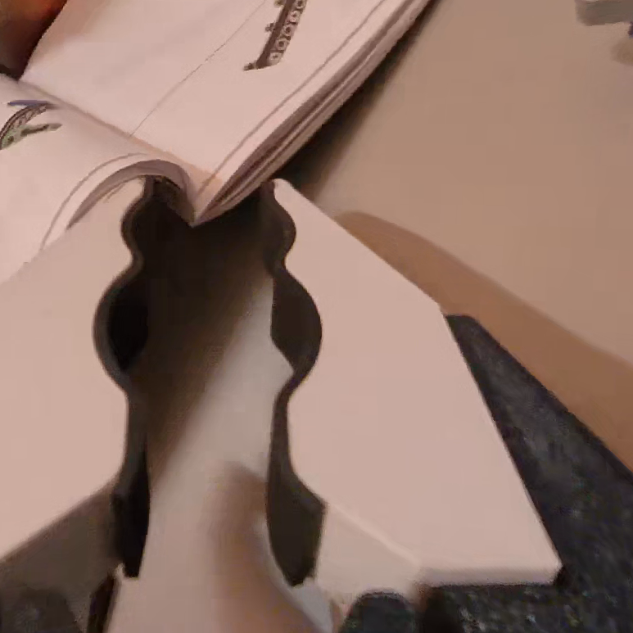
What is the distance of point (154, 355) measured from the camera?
18.7 cm

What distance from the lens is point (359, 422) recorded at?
0.082 m

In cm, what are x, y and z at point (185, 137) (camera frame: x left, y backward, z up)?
(4.0, -18.8, 5.4)

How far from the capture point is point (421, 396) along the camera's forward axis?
88 millimetres

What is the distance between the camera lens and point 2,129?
16.2 cm

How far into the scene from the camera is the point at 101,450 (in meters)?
0.074

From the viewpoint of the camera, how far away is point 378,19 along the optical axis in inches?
6.90

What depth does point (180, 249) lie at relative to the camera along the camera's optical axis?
190 mm

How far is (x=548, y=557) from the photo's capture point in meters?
0.072

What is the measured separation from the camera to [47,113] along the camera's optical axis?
0.164 meters
